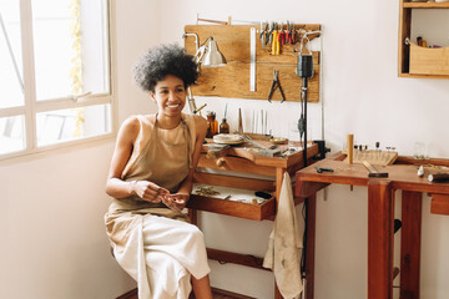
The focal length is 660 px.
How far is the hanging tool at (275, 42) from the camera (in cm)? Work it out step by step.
Edges: (275, 29), (275, 55)
Real size across the line of sight ≈ 14.8 cm
Size in pixels = 55 − 29 = 26 px
Depth = focal length × real size / size in pixels = 660 × 14.8 / 26 = 375.7 cm
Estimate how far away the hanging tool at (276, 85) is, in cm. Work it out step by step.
Edges: (273, 70), (273, 100)
Real size across the line of sight ≈ 17.5 cm
Size in pixels = 100 − 70 = 30 px
Depth = focal length × real size / size in pixels = 660 × 17.5 / 30 = 385.0 cm
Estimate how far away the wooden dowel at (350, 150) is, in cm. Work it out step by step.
Edges: (350, 133), (350, 164)
Real size across the line of sight ≈ 15.8 cm
Size in pixels = 164 − 133 = 31 px
Depth = focal length × real size / size in pixels = 660 × 15.8 / 31 = 336.4 cm
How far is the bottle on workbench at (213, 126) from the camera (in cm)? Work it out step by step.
Edges: (212, 111), (212, 137)
Real size across the line of sight ≈ 16.3 cm
Size in pixels = 137 − 111 = 26 px
Depth = focal length × real size / size in pixels = 660 × 16.3 / 26 = 413.8 cm
